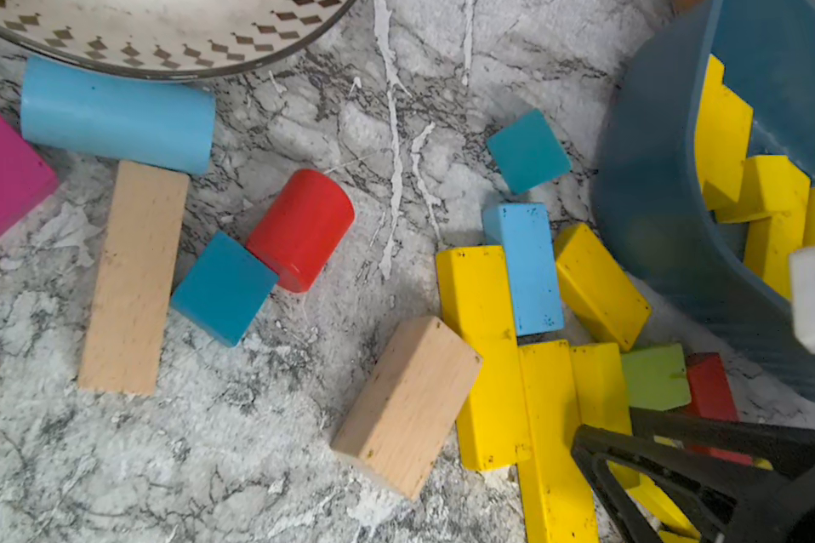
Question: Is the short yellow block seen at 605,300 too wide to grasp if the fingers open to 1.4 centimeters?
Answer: yes

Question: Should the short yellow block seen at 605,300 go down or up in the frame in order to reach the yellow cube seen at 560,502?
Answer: down

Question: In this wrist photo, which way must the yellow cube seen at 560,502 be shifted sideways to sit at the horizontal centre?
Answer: left

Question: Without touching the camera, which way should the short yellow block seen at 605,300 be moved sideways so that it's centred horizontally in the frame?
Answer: left

